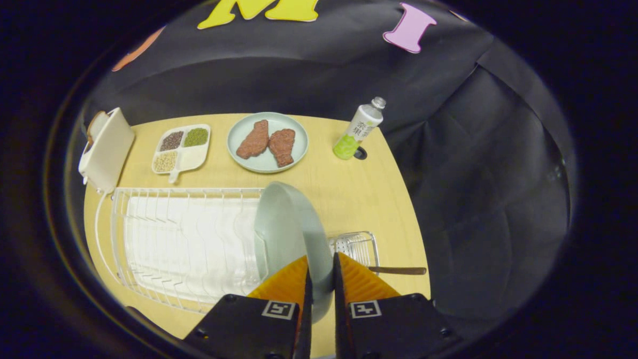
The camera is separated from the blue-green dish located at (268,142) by 43.8 cm.
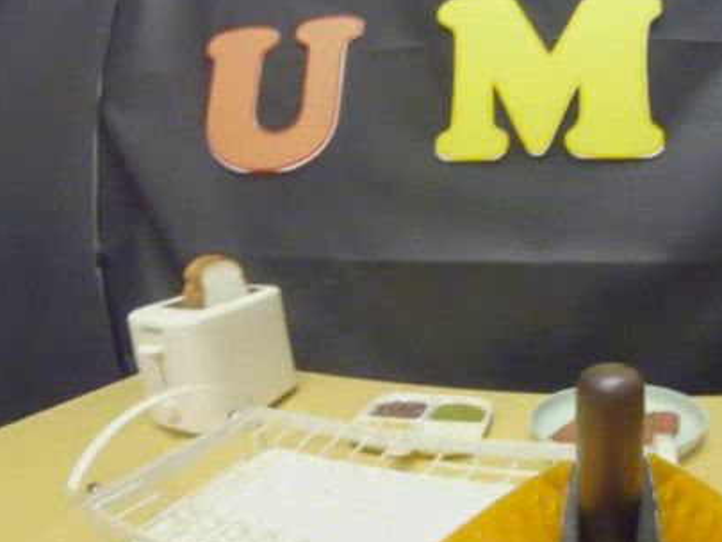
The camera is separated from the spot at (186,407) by 65.5 cm.
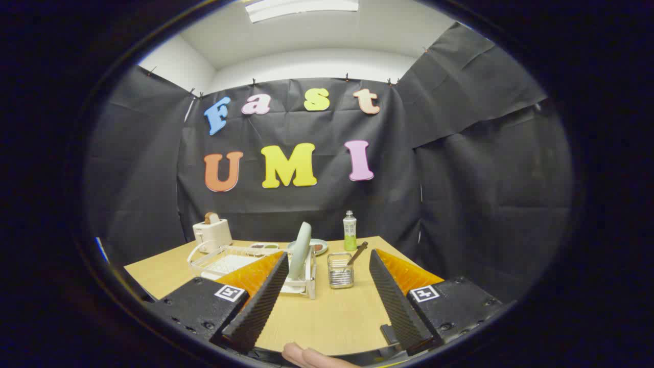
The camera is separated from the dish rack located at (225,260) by 50.4 cm.
